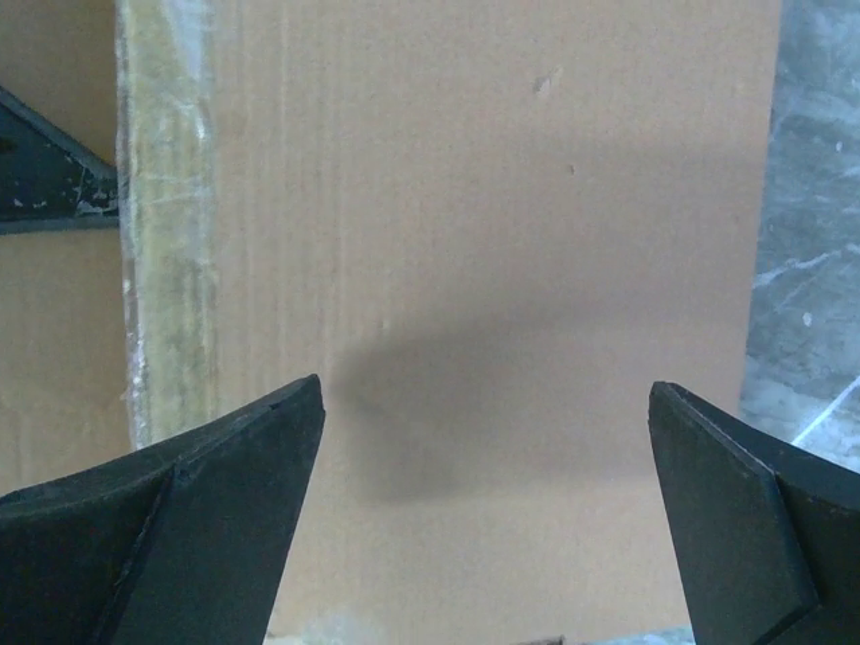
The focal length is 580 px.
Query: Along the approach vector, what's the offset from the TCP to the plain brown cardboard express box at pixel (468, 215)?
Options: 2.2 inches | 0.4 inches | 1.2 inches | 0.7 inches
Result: 2.2 inches
